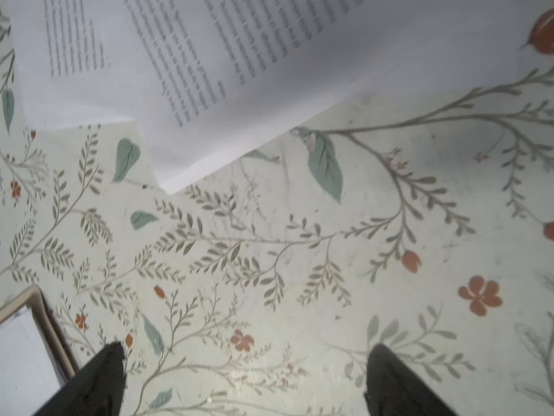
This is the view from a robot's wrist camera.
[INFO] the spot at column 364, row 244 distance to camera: 0.157 meters
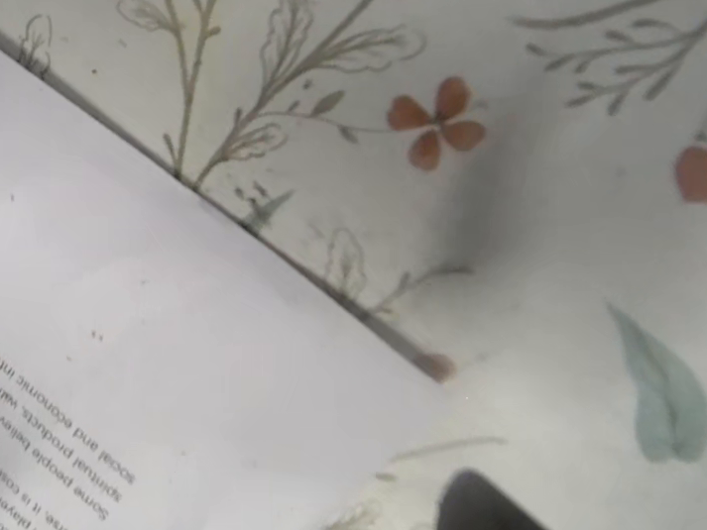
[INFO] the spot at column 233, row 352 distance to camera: 0.139 meters
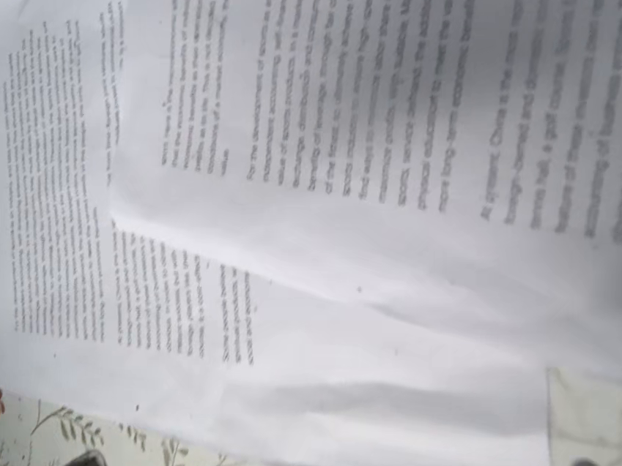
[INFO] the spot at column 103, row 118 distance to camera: 0.227 meters
